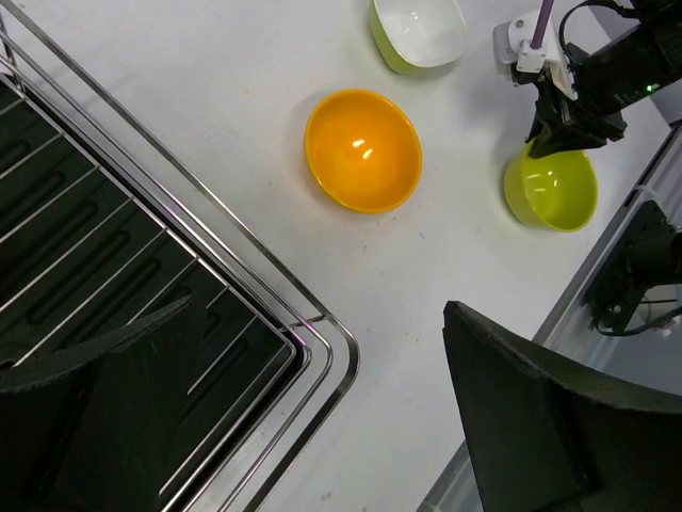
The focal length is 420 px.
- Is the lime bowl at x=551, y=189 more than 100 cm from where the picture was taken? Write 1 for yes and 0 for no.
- 0
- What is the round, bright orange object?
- It is a bowl.
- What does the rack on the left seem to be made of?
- It seems to be made of shiny metal wire.
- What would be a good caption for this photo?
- A robot's wrist camera looks down on a white tabletop with colourful bowls and a wire rack, while another robot arm reaches in.
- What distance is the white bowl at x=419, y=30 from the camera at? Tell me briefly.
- Maybe 47.1 cm.
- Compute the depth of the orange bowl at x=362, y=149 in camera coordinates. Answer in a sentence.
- I'd estimate 40.1 cm.
